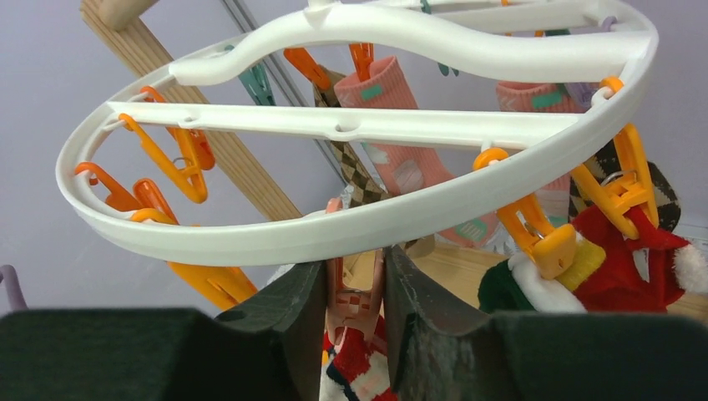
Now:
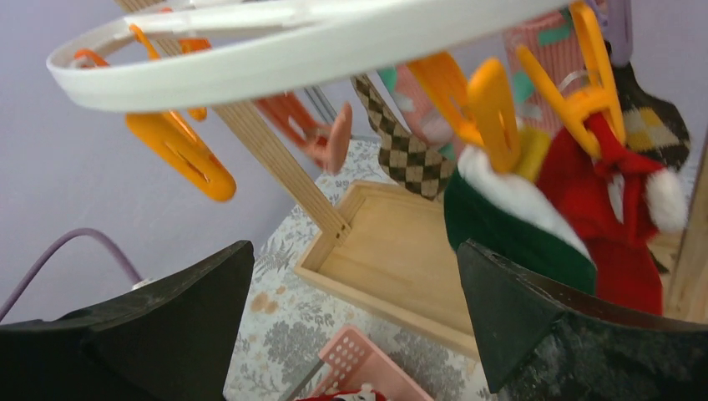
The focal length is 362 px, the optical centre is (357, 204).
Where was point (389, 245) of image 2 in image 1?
hidden
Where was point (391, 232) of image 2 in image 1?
hidden
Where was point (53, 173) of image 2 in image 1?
[48, 219]
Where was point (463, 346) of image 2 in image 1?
out of view
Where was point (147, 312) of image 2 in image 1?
on the gripper
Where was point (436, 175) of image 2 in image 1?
hidden
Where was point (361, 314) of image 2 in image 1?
hidden
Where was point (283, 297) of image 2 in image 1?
hidden
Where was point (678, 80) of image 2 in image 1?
[687, 143]
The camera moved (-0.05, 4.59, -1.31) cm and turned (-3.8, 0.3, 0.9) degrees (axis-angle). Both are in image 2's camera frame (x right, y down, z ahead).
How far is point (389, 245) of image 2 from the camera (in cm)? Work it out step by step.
Same point in image 1: hidden, so can't triangulate
Estimated depth ≈ 67.7 cm
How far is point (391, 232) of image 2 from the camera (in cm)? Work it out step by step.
Same point in image 1: hidden, so can't triangulate
Estimated depth ≈ 69.4 cm
